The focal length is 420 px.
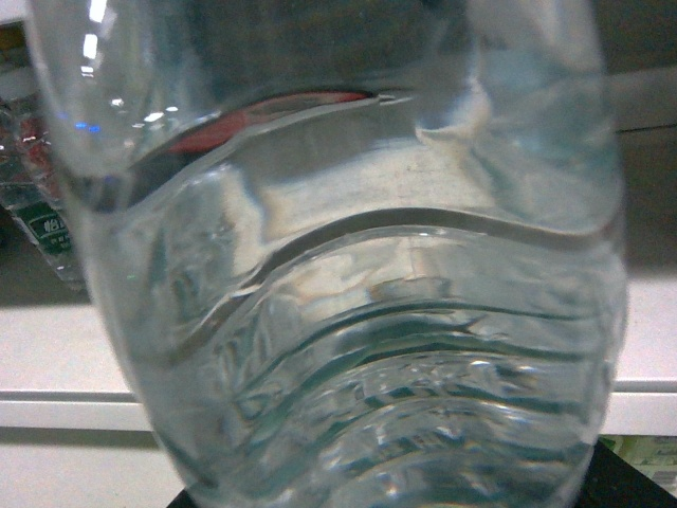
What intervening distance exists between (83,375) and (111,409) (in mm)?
51

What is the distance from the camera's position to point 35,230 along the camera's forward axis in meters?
0.393

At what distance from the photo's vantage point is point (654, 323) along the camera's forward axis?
289 millimetres

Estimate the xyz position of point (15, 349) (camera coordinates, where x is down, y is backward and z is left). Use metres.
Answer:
(0.086, -0.408, 0.326)

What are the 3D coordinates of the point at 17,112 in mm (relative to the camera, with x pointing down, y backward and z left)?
(-125, -345, 274)

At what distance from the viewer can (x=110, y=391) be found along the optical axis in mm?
346

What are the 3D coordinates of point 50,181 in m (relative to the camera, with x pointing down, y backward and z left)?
(-0.068, -0.347, 0.248)

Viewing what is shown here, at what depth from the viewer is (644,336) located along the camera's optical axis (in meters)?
0.281

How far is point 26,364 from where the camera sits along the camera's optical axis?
1.268 ft

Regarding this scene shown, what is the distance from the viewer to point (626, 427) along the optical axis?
26.1 cm

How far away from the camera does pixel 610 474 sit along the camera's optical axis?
0.203ft

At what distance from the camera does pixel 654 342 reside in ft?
0.909

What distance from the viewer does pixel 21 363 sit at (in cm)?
38.9
